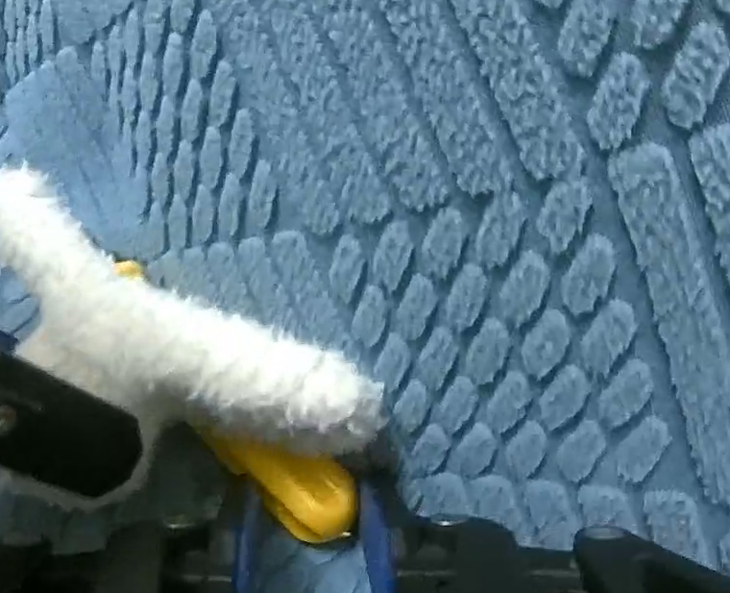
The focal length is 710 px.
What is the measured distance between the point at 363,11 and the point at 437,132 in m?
0.026

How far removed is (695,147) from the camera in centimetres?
9.3

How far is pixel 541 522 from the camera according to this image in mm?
146

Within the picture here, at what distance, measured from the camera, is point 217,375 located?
5.41 inches

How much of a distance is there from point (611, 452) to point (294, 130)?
0.092m

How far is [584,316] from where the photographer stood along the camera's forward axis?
4.72 inches

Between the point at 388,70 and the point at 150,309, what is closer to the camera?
the point at 388,70

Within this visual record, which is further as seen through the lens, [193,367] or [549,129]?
[193,367]

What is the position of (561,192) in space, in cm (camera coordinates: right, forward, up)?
(3.2, 11.2, 1.7)

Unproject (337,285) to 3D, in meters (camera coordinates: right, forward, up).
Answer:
(-0.006, 0.159, 0.002)

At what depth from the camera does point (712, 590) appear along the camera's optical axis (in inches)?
2.86

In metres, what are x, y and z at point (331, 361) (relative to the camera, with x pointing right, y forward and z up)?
(-0.007, 0.150, -0.014)

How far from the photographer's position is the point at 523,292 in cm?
12.6

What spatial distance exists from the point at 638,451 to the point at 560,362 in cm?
2.2

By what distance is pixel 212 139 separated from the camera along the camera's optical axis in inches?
6.38

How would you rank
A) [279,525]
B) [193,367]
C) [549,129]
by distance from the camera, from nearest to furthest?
[549,129] → [193,367] → [279,525]

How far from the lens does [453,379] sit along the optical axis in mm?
149

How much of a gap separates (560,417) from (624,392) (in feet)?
0.054

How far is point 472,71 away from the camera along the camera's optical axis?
0.112 meters

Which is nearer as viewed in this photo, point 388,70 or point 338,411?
point 388,70

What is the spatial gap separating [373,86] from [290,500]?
0.285ft

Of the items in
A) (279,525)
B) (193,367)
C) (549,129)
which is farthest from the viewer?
(279,525)

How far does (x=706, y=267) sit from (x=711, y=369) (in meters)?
0.017
